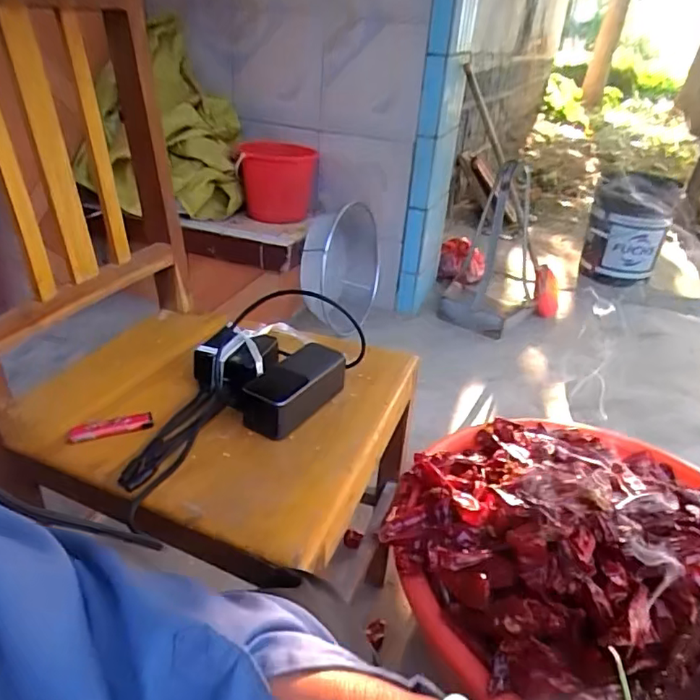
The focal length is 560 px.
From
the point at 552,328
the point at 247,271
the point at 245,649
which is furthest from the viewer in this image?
the point at 552,328

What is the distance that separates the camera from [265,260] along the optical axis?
1545 millimetres

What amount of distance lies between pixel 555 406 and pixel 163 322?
105.2 cm

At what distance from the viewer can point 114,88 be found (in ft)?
2.494

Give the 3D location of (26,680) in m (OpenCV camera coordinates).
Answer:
(-0.150, 0.153, 0.259)

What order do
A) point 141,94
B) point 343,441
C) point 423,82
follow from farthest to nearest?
point 423,82, point 141,94, point 343,441

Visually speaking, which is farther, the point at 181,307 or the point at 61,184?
the point at 181,307

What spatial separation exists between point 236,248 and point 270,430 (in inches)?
41.71

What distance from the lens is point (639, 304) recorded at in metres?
1.975

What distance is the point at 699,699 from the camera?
1.116 ft

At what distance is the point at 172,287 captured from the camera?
0.804 m

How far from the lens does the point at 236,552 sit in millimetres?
464

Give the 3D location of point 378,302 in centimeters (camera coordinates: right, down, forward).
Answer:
(9.3, -15.4, 181.8)

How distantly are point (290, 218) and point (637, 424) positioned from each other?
3.714ft

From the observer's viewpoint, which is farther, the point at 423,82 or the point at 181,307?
the point at 423,82

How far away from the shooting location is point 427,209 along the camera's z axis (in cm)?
164.6

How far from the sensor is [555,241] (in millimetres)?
2455

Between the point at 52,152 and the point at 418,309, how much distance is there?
1.333m

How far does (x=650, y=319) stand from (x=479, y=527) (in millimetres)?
1538

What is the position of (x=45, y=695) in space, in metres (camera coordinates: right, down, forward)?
(-0.142, 0.161, 0.261)

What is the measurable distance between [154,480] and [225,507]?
0.077 m

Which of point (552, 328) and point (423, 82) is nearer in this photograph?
point (423, 82)

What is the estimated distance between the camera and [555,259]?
2169mm
